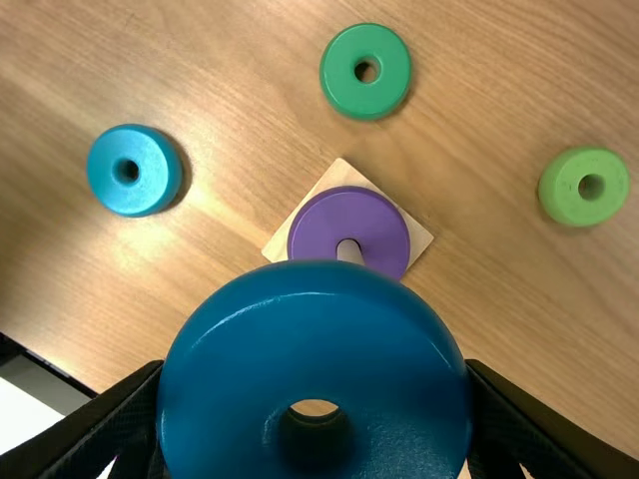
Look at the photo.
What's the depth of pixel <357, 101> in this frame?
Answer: Close to 0.243 m.
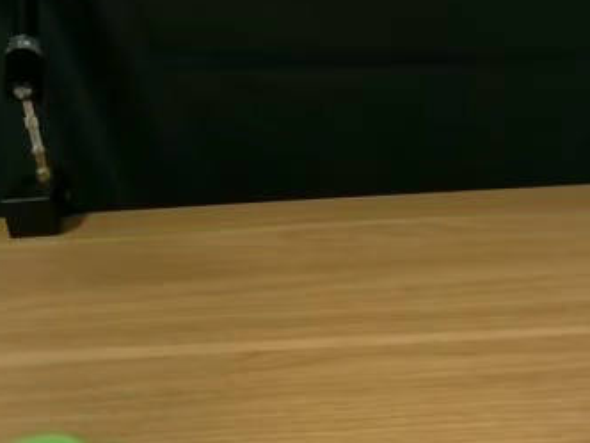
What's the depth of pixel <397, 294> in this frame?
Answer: Close to 0.468 m.
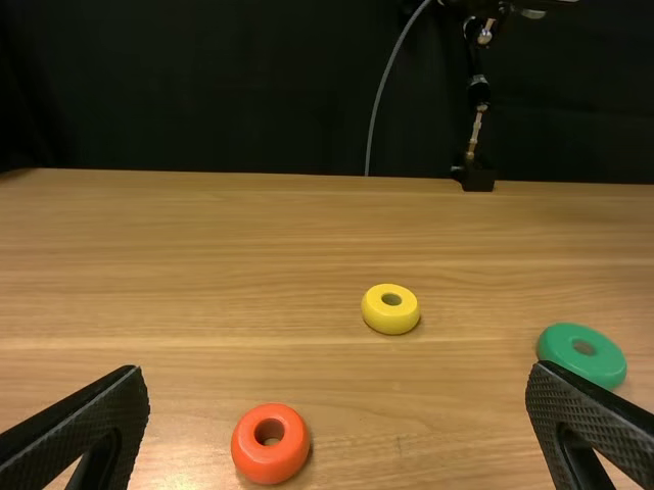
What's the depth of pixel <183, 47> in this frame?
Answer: Close to 0.600 m.
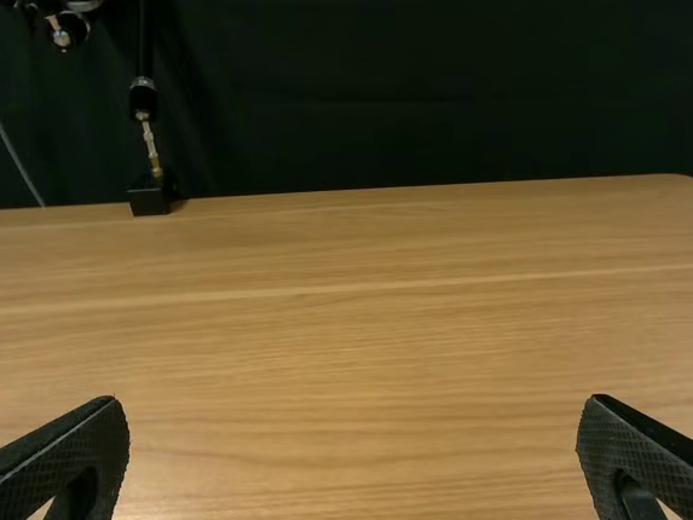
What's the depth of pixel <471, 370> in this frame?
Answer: Close to 0.332 m.
